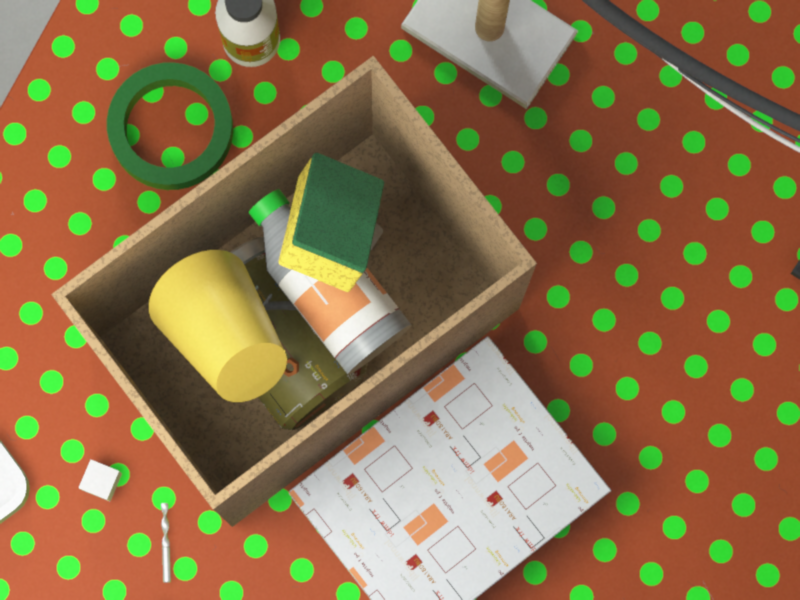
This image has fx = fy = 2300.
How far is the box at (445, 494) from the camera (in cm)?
184.7
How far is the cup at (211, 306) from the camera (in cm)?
174.7
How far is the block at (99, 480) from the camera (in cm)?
188.2
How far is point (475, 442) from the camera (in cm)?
185.0
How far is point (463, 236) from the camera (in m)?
1.88
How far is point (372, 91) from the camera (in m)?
1.80
